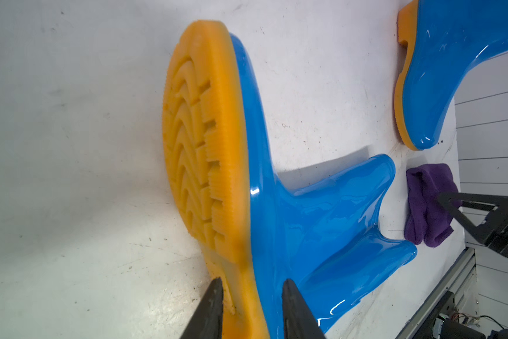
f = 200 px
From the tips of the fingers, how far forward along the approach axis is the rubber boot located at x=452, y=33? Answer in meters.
0.270 meters
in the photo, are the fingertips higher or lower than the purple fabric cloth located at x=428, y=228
lower
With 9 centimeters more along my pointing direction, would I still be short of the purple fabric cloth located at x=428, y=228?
yep
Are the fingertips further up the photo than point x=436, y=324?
yep
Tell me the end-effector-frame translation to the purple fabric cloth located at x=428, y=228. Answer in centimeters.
30.7 centimeters to the right; 13.4 centimeters down; 19.3 centimeters forward
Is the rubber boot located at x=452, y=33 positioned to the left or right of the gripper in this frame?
right
